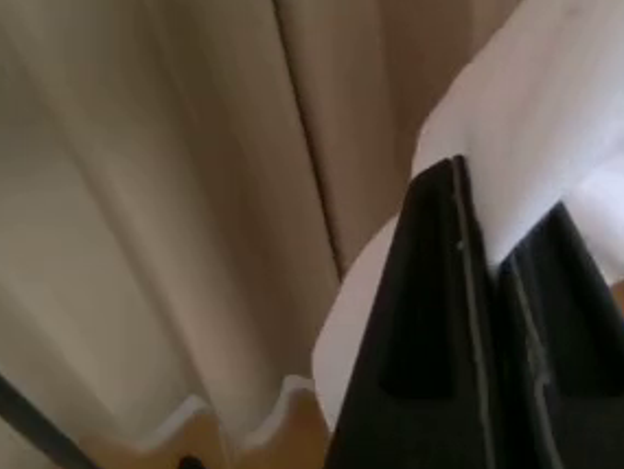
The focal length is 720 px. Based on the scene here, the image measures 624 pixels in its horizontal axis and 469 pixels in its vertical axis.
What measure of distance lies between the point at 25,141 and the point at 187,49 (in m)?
0.17

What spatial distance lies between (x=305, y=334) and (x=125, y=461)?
0.40 metres

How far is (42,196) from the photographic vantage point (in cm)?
76.9

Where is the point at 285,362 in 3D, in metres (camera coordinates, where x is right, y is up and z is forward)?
(-0.038, -0.210, 1.207)

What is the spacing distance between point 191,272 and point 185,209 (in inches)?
4.53

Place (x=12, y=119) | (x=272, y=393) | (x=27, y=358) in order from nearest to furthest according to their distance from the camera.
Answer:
1. (x=12, y=119)
2. (x=27, y=358)
3. (x=272, y=393)

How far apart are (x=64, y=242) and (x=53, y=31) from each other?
27.1 cm

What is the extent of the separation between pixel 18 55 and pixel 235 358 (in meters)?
0.61

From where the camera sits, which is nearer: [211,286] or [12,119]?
[12,119]

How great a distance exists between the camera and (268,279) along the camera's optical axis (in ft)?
3.32

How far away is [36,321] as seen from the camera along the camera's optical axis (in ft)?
2.96

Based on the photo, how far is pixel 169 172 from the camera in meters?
0.81

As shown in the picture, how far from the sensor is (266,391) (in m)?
1.24

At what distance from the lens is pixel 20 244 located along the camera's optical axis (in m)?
0.81

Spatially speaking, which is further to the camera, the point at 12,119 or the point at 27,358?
the point at 27,358

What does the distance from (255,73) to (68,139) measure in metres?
0.19

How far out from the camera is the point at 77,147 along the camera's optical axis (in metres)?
0.73

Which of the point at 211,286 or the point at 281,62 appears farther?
the point at 211,286

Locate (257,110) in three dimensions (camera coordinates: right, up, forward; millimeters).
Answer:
(-53, 129, 755)

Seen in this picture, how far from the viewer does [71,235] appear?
0.82 m

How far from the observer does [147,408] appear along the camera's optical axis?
1158 mm

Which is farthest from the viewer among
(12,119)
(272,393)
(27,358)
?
(272,393)

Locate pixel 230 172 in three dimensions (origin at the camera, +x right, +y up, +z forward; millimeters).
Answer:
(-88, 72, 834)
